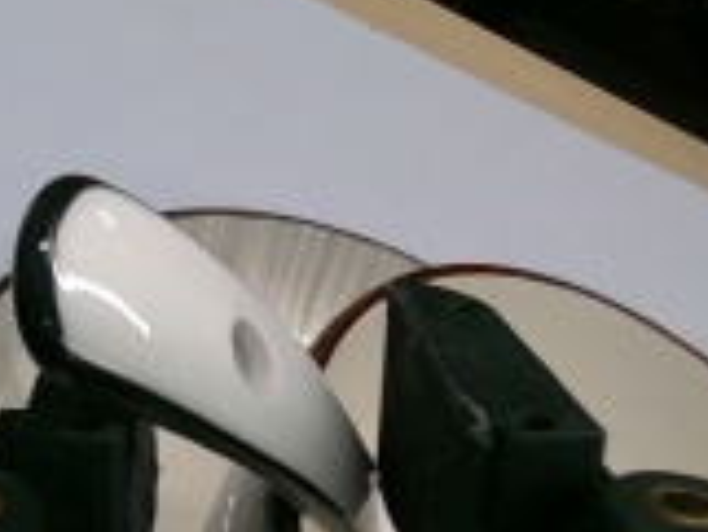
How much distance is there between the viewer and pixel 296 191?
10.57 inches

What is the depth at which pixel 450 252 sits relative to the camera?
0.951 feet

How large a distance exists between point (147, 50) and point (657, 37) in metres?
1.192

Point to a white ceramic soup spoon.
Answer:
(195, 349)

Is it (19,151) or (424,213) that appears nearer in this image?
(19,151)

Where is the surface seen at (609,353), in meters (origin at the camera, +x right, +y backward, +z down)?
(0.039, -0.155, 0.014)

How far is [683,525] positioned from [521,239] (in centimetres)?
24.6

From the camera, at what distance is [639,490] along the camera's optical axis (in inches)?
3.05

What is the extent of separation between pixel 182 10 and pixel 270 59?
3.1 centimetres

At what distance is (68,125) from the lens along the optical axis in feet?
0.771

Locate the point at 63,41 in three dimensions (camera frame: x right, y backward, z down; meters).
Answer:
(-0.079, -0.257, -0.061)

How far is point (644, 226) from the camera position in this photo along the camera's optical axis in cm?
36.9

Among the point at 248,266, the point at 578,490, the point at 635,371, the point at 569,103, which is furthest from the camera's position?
the point at 569,103

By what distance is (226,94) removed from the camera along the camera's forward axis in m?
0.283

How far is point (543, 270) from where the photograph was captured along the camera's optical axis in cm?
30.9

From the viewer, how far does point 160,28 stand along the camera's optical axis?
28.8 centimetres

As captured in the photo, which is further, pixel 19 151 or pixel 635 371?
pixel 19 151
